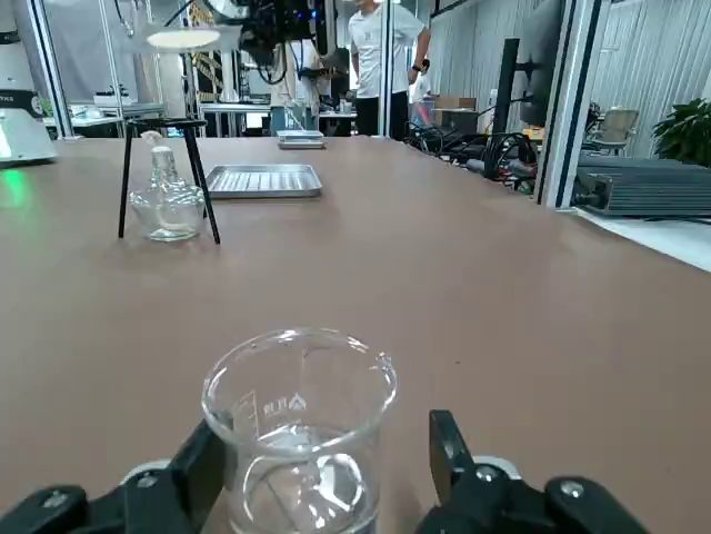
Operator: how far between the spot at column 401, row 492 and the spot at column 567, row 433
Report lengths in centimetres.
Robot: 9.3 centimeters
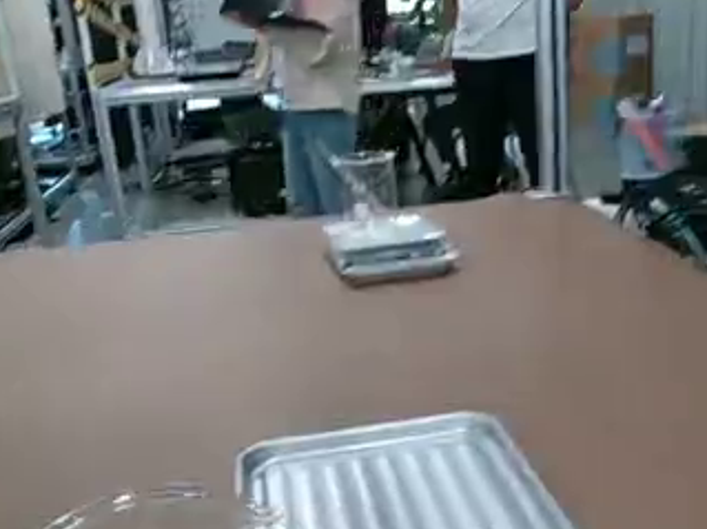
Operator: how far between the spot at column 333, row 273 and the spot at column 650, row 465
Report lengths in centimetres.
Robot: 60.1 centimeters
